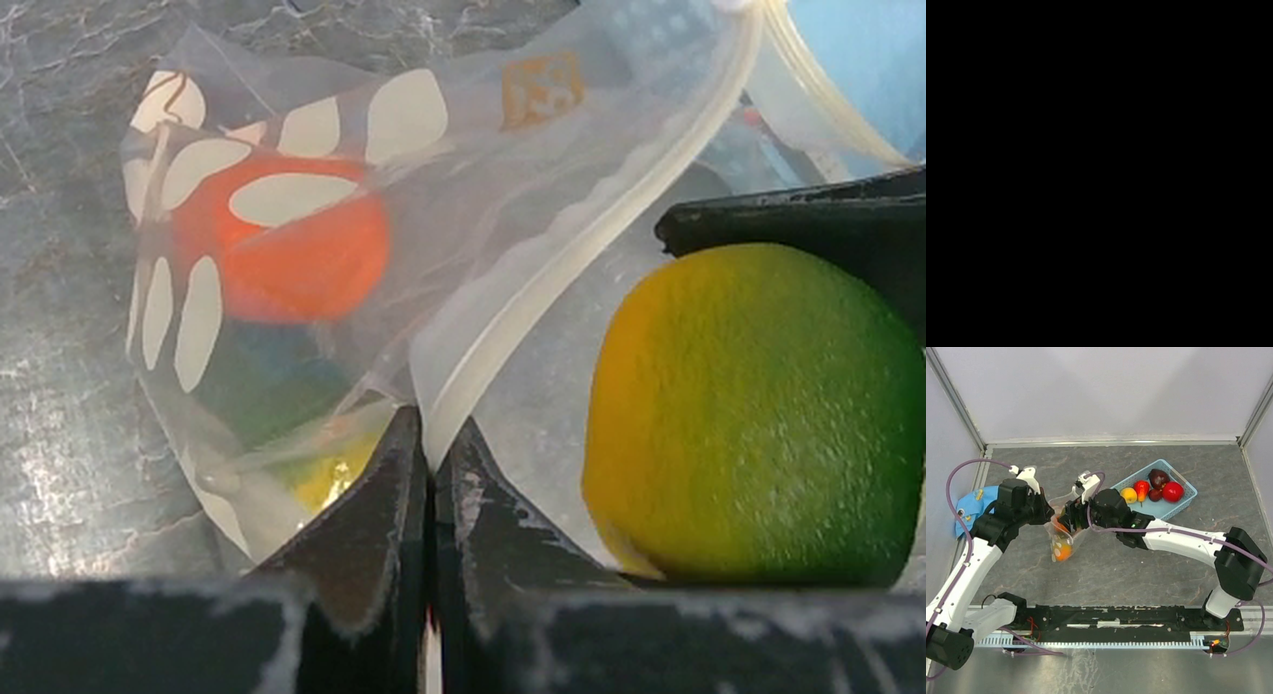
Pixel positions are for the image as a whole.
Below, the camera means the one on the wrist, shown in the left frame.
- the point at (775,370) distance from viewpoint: 13.9 centimeters
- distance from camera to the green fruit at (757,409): 13.7 centimeters
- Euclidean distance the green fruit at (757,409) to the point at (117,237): 26.6 centimeters
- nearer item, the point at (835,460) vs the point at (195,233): the point at (835,460)
